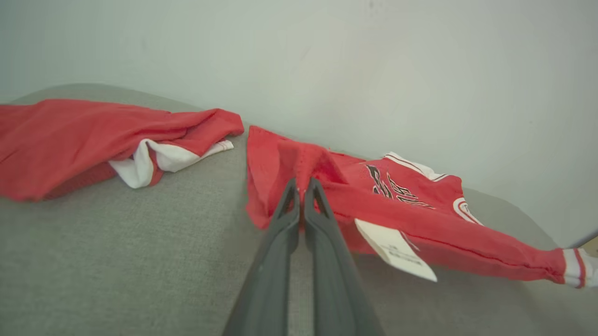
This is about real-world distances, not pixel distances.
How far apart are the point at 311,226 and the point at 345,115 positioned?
513mm

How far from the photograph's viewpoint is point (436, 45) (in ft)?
1.548

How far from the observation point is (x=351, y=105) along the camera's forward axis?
54.3 cm

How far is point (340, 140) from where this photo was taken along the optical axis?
1.959 feet

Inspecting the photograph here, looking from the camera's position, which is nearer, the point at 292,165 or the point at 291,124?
the point at 292,165

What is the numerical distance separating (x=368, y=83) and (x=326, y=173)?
0.472 m

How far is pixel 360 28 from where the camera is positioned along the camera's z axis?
448 mm

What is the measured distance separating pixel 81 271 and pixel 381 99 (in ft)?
1.866

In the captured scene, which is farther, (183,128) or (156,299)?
(183,128)

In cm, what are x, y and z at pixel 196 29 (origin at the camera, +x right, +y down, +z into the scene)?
(-19.8, -25.9, 43.6)

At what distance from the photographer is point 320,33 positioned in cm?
45.1

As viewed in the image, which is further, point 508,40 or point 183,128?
point 508,40

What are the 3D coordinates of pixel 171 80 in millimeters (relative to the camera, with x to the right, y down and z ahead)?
(-276, -178, 490)

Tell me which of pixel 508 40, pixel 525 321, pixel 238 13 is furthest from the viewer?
pixel 508 40

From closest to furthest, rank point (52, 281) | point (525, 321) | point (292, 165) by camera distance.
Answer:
point (292, 165) < point (52, 281) < point (525, 321)

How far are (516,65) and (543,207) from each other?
637 mm

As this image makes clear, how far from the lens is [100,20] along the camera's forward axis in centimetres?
41.8

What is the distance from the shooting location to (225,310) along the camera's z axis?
0.534 feet

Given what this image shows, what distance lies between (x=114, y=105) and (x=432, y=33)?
22.01 inches

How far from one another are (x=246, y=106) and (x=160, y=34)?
0.215 m

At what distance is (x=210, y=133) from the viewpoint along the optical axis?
0.285 metres

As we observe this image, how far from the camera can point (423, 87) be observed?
0.526 metres

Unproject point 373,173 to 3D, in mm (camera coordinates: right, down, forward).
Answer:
(115, 18, 345)
